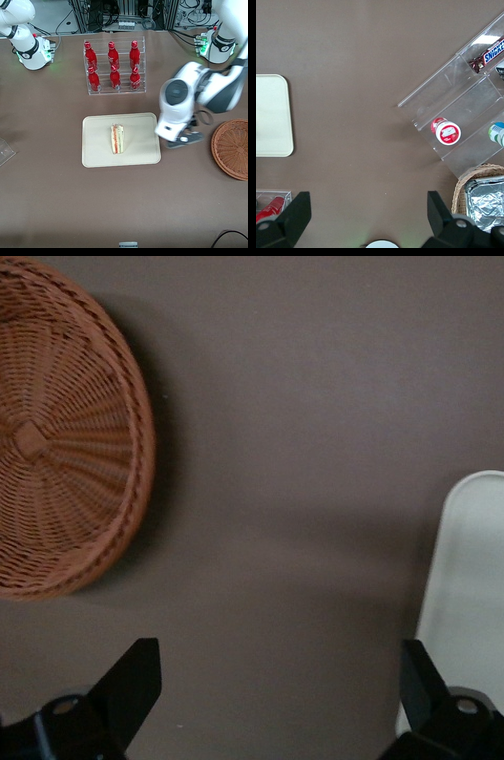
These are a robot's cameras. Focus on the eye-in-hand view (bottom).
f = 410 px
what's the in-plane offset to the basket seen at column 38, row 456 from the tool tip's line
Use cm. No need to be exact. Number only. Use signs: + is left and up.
[+25, +7]

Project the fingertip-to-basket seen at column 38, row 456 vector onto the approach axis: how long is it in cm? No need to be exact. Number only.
25

